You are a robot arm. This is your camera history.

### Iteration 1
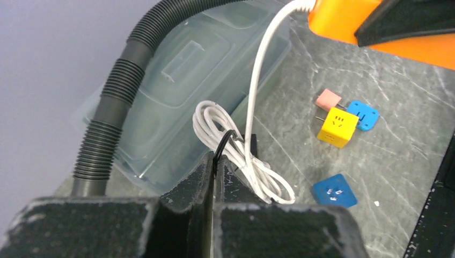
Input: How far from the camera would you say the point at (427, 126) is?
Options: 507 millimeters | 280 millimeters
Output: 507 millimeters

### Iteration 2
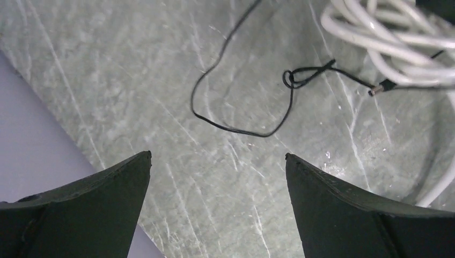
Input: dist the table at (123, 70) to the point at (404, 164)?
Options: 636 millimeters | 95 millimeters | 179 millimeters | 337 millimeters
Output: 337 millimeters
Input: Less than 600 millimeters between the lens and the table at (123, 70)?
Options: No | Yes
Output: Yes
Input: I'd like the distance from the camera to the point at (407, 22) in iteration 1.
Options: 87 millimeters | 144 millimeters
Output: 144 millimeters
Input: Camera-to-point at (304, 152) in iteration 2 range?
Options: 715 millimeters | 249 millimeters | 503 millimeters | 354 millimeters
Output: 249 millimeters
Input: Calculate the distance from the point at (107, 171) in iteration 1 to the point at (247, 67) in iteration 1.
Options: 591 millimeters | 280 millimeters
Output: 280 millimeters
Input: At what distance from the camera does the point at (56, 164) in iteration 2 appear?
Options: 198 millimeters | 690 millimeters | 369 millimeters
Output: 369 millimeters
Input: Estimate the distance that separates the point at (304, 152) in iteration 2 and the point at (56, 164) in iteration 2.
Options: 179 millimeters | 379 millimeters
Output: 379 millimeters
